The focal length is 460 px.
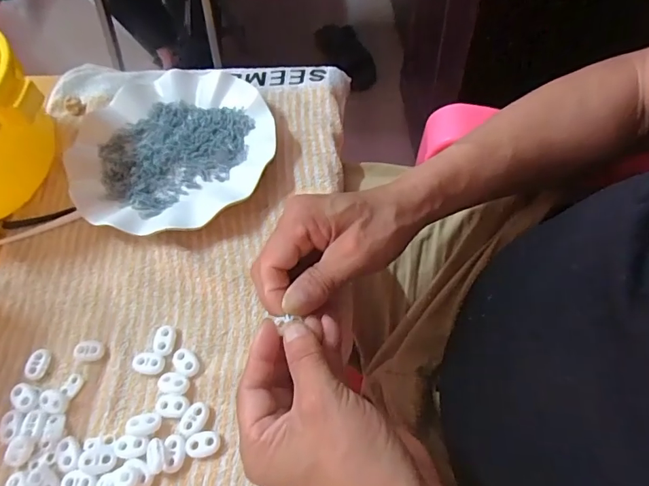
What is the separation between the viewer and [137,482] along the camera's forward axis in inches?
11.38

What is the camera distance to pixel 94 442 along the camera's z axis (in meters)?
0.303

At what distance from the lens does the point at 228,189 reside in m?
0.394

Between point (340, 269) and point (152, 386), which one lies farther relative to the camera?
point (152, 386)

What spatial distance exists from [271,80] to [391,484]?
1.293 ft

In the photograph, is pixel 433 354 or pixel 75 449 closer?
pixel 75 449

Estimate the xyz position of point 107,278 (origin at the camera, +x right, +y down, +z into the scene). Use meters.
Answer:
(-0.177, 0.029, 0.369)

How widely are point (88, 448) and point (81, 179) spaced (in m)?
0.220

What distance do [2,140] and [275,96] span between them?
9.43 inches

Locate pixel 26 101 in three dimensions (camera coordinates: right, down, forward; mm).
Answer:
(-237, -112, 358)

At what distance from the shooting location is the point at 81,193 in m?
0.384

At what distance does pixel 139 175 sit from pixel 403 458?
12.48 inches

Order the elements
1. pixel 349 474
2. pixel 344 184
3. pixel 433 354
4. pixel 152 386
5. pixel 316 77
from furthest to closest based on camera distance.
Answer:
pixel 316 77 → pixel 344 184 → pixel 433 354 → pixel 152 386 → pixel 349 474

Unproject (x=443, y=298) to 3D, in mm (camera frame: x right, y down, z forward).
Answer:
(99, 46, 382)

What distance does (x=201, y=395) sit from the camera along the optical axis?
31.6 centimetres

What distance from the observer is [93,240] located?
38.8 centimetres

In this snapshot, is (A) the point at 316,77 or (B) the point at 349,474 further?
(A) the point at 316,77

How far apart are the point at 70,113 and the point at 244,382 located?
359 mm

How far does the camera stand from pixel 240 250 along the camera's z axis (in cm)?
37.3

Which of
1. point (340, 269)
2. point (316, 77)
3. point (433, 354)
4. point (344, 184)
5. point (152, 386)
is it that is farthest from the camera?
point (316, 77)

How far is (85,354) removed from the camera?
1.087 feet

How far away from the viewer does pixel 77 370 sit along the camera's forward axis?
0.331m

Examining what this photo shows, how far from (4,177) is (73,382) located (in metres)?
0.176
